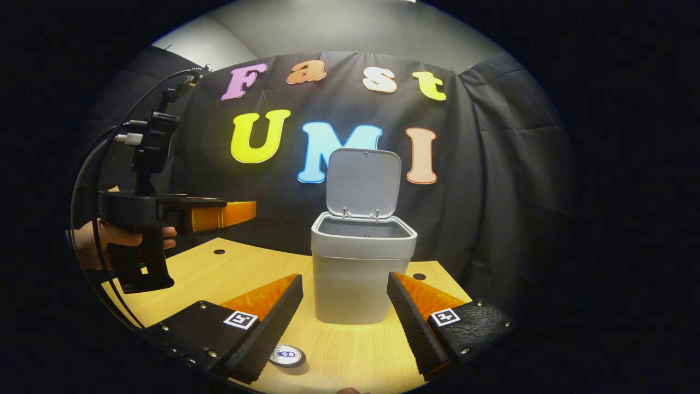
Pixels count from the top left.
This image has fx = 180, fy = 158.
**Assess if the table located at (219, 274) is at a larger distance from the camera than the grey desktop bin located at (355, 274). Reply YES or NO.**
YES

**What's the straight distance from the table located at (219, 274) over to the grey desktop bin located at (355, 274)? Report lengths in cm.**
I'd say 50.1 cm.

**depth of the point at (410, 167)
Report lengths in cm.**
Approximately 71.7 cm.

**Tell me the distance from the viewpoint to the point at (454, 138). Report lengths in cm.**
It's 69.9 cm away.

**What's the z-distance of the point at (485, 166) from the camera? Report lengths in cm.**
I'd estimate 66.3 cm.

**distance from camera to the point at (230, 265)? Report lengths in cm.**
The point at (230, 265) sits about 49.5 cm away.

